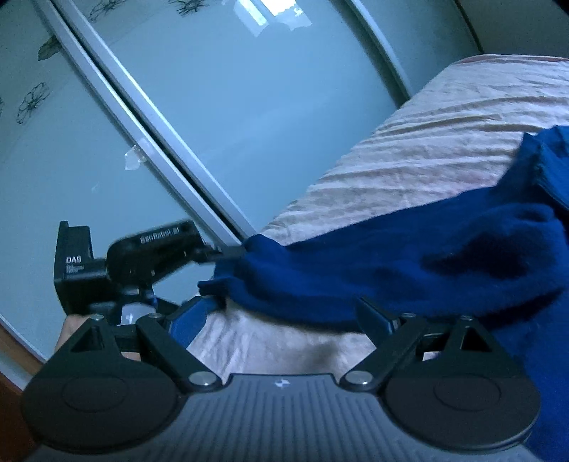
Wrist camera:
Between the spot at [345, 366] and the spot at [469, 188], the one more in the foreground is the spot at [345, 366].
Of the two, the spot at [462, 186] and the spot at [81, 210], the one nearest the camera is the spot at [462, 186].
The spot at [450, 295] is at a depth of 0.137 metres.
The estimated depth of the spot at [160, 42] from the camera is 0.486 metres.
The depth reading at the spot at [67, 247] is 0.167 metres.
